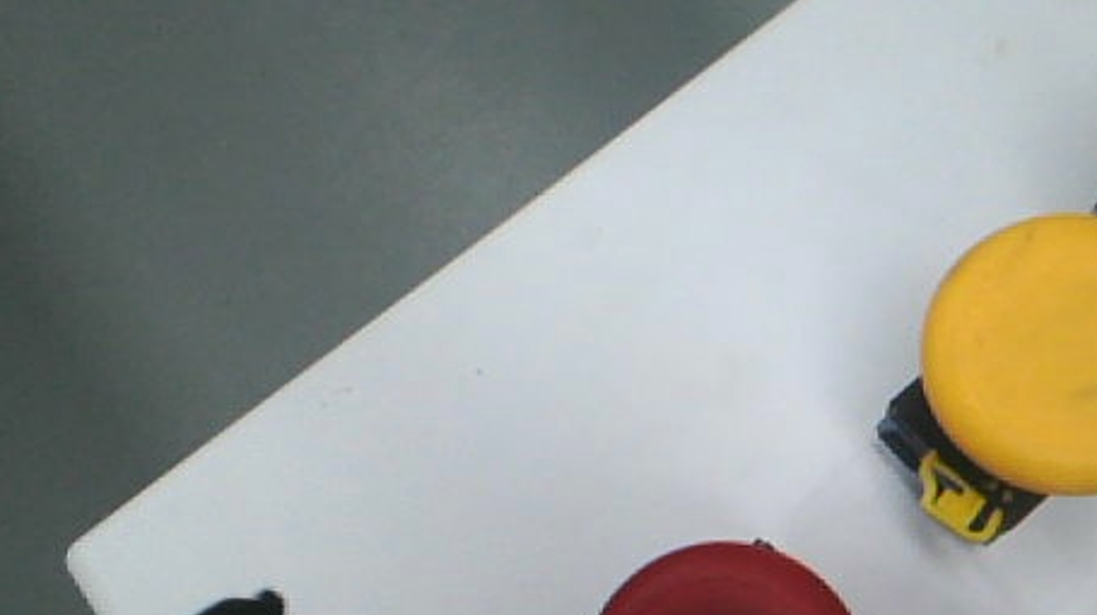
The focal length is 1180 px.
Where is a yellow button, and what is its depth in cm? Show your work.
Position in the image: (1071, 331)
Edges: (1070, 215), (1070, 493)
Size in pixels = 493 − 215 = 278 px
True size ≈ 3.7 cm
Distance from the camera = focal length × true size / size in pixels = 1180 × 3.7 / 278 = 15.7 cm
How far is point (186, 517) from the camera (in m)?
0.24
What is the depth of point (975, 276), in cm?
16.0
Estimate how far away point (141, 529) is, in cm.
24.2
